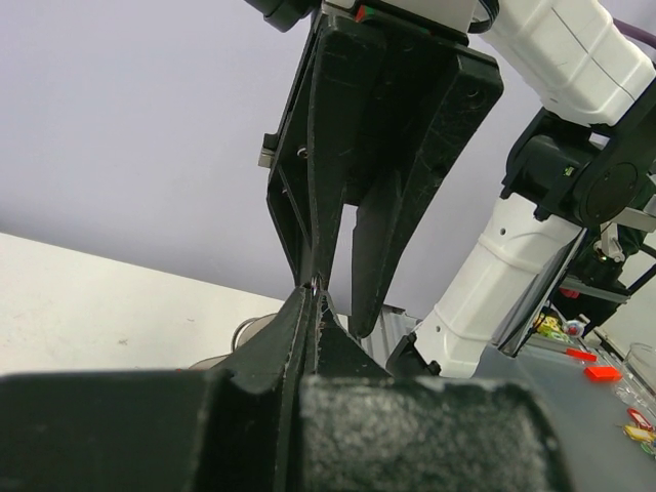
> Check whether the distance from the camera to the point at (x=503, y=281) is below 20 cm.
no
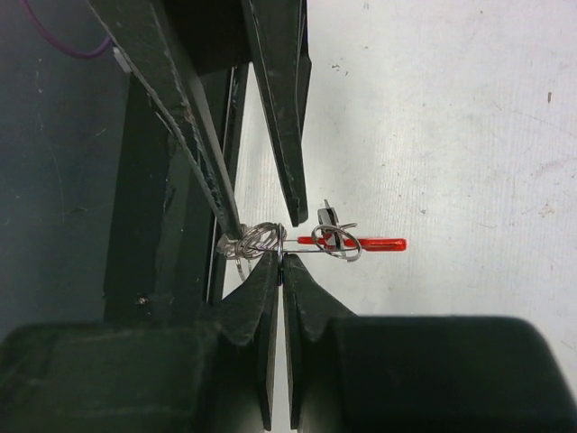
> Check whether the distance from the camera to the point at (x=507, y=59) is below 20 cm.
no
